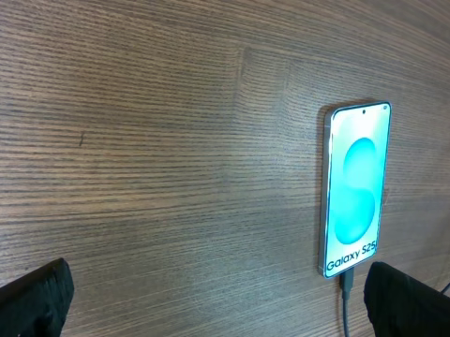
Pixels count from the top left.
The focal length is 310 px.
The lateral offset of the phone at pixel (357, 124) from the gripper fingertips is 103 millimeters right.
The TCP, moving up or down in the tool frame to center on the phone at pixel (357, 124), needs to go 1 millimeter up.
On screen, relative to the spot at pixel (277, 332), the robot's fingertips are higher.
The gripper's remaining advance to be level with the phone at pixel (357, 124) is 152 millimeters.
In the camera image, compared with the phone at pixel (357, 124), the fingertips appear lower.
